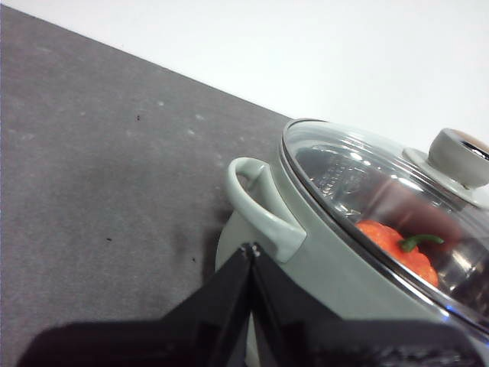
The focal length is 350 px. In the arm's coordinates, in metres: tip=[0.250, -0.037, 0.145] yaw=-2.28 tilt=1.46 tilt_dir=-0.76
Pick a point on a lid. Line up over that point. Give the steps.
Lid: at (422, 206)
Going straight down, the gripper lands: below the picture
Error right in the picture ~ 0.186 m
Error up in the picture ~ 0.181 m
Picture right, in the arm's axes = (cos(yaw), sin(yaw)) = (cos(-2.28), sin(-2.28)) = (-0.651, -0.759)
Picture up, in the arm's axes = (-sin(yaw), cos(yaw)) = (0.759, -0.651)
Move = error right * picture right + error up * picture up = 0.186 * (-0.651, -0.759) + 0.181 * (0.759, -0.651) = (0.016, -0.259) m
Target = tip + move = (0.250, -0.037) + (0.016, -0.259) = (0.266, -0.296) m
Length of the move = sqrt(0.016**2 + (-0.259)**2) = 0.259 m
Already lined up (within 0.02 m)? 0.259 >= 0.02, so no
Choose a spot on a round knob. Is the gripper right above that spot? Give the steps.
Round knob: at (457, 154)
Going straight down, the gripper lands: below the picture
Error right in the picture ~ 0.124 m
Error up in the picture ~ 0.105 m
Picture right, in the arm's axes = (cos(yaw), sin(yaw)) = (cos(-2.28), sin(-2.28)) = (-0.651, -0.759)
Picture up, in the arm's axes = (-sin(yaw), cos(yaw)) = (0.759, -0.651)
Move = error right * picture right + error up * picture up = 0.124 * (-0.651, -0.759) + 0.105 * (0.759, -0.651) = (-0.001, -0.162) m
Target = tip + move = (0.250, -0.037) + (-0.001, -0.162) = (0.249, -0.199) m
Length of the move = sqrt((-0.001)**2 + (-0.162)**2) = 0.162 m
Lined up (within 0.02 m)? 0.162 >= 0.02, so no
